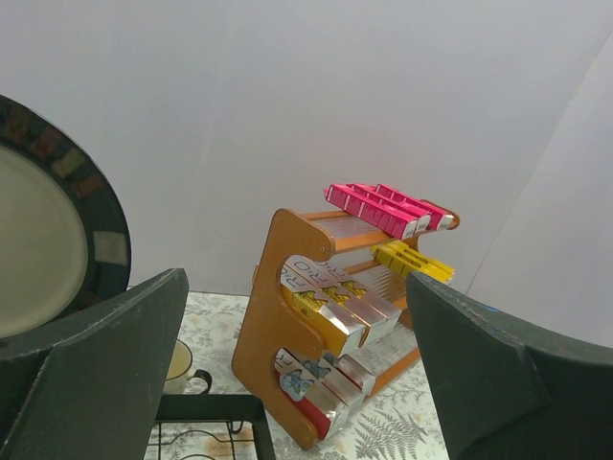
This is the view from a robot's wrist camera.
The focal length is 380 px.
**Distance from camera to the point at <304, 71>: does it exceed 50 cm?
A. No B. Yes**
B

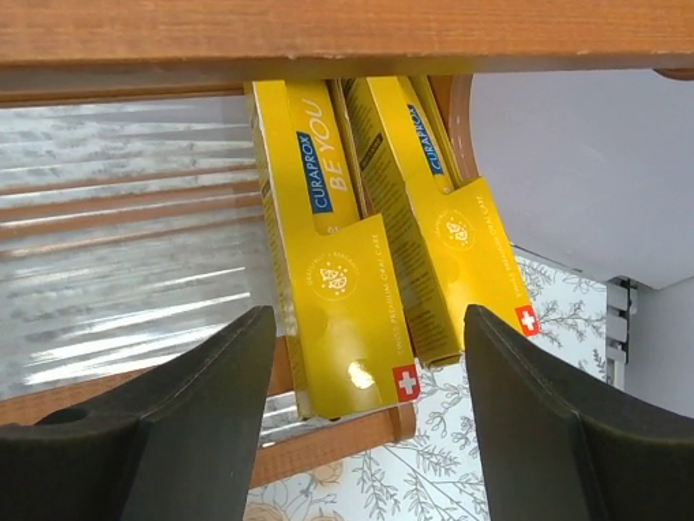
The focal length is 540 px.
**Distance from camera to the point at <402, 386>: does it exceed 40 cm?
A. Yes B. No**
B

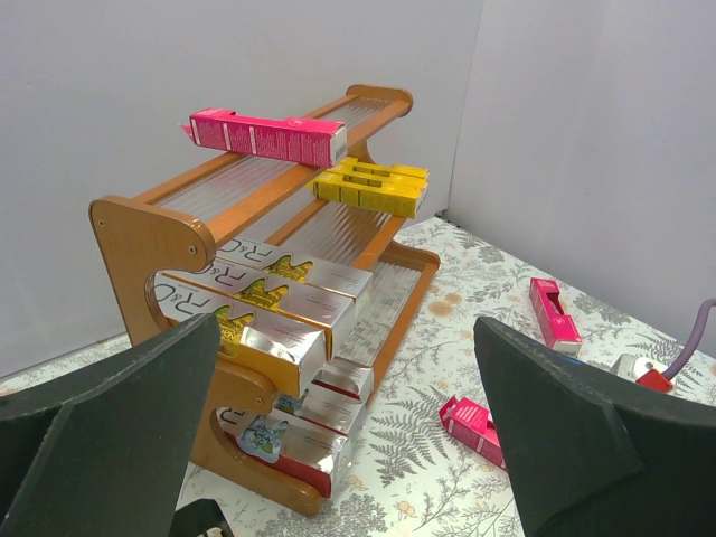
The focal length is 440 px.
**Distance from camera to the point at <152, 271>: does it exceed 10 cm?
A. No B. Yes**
B

